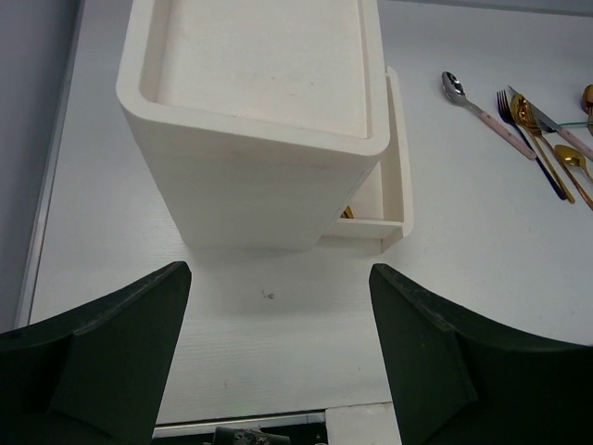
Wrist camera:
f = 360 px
Which is at less depth: the point at (522, 192) or the point at (211, 348)?
A) the point at (211, 348)
B) the point at (522, 192)
Answer: A
What's the camera depth reading for the point at (442, 414)?
A) 4 cm
B) 8 cm
C) 1 cm
D) 2 cm
Answer: B
Estimate how far from the lens the point at (484, 50) is.
A) 200 cm
B) 139 cm
C) 68 cm
D) 97 cm
Answer: C
Is the distance from the camera to the point at (36, 300) smaller than the distance from the camera to the point at (98, 334)?
A) No
B) Yes
Answer: A
Say the depth of the point at (82, 413).
A) 3 cm
B) 7 cm
Answer: B
Next, the distance between the point at (98, 334) and the point at (484, 50).
A) 125 cm
B) 52 cm
C) 81 cm
Answer: C
